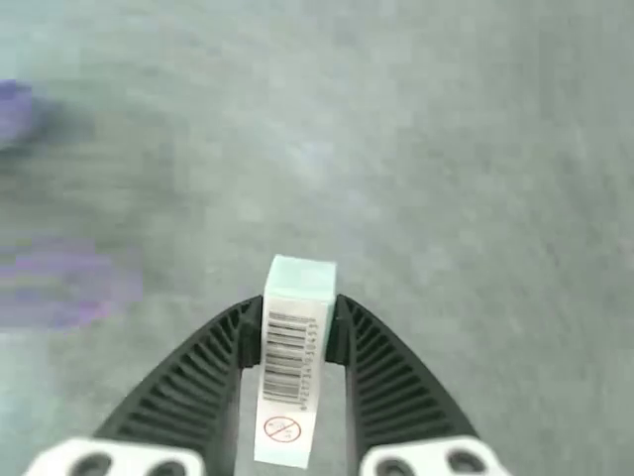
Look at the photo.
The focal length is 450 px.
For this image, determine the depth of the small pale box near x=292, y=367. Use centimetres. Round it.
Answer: 13 cm
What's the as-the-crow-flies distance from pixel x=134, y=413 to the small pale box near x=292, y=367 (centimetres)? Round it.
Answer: 5 cm
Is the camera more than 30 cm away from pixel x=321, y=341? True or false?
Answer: False
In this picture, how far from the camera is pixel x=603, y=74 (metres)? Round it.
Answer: 0.22 m
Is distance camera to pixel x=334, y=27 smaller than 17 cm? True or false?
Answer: False
